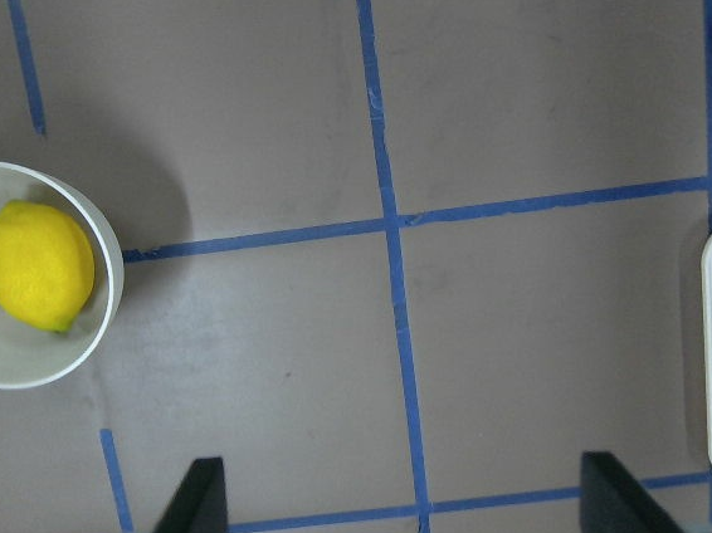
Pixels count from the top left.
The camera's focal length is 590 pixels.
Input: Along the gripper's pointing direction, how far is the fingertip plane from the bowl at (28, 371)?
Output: The bowl at (28, 371): 23.6 cm.
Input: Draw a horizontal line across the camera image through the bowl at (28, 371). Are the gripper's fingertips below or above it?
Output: In the camera image, the gripper's fingertips are below the bowl at (28, 371).
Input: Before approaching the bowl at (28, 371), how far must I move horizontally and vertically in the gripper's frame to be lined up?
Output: It's 23.7 cm left and 4.7 cm down.
